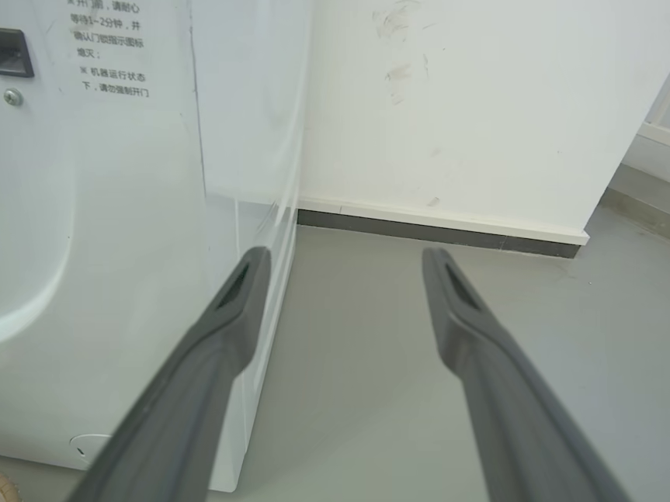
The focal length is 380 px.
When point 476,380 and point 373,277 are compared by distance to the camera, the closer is point 476,380.
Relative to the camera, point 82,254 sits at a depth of 232 mm.
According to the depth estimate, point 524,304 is 783 mm from the camera.
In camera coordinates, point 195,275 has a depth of 238 mm.
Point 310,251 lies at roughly 867 mm from the camera.
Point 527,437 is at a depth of 63 mm.
